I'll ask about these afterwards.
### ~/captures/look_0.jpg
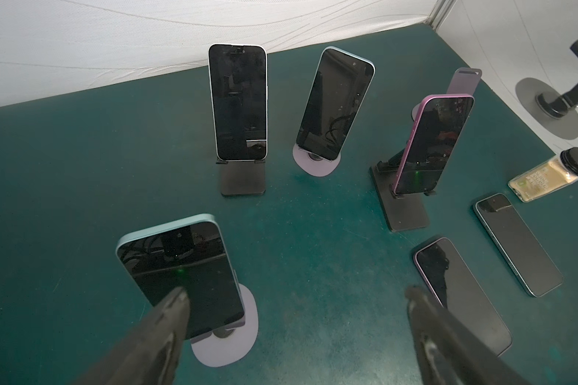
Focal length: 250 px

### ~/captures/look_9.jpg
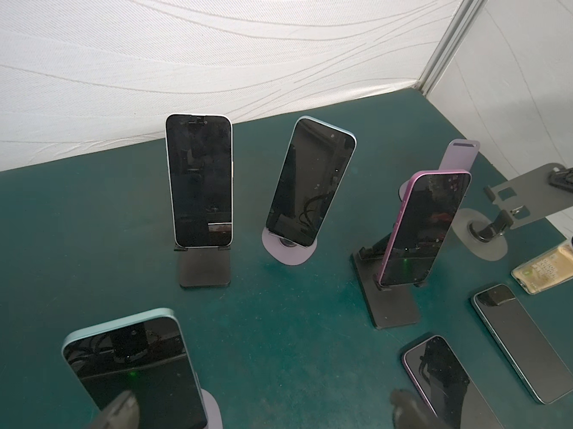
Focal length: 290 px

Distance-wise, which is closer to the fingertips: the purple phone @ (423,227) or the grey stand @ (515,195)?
purple phone
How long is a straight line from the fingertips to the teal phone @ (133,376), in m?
0.149
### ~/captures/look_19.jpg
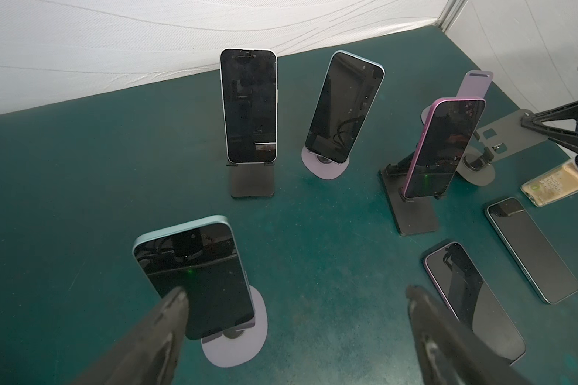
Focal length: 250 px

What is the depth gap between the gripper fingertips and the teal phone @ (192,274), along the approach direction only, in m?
0.085
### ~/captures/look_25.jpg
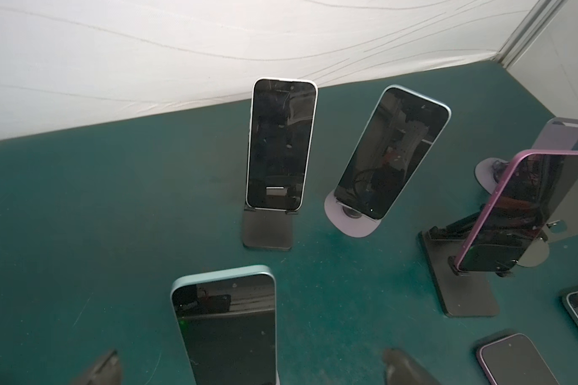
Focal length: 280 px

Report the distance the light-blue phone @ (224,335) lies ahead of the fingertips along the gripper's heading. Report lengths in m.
0.088
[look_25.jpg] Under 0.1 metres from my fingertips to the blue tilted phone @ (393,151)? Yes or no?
no
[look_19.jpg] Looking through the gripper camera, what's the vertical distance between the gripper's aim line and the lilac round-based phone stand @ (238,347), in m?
0.242 down
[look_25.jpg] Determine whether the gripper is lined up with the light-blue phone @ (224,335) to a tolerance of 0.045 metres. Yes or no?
no
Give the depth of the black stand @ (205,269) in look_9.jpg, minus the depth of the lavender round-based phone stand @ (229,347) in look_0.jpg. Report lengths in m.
0.104
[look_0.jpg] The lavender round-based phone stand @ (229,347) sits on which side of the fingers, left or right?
left
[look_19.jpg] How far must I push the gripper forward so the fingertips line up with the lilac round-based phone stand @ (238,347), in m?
0.117
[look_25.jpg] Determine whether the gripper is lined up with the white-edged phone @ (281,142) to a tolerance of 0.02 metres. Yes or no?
no
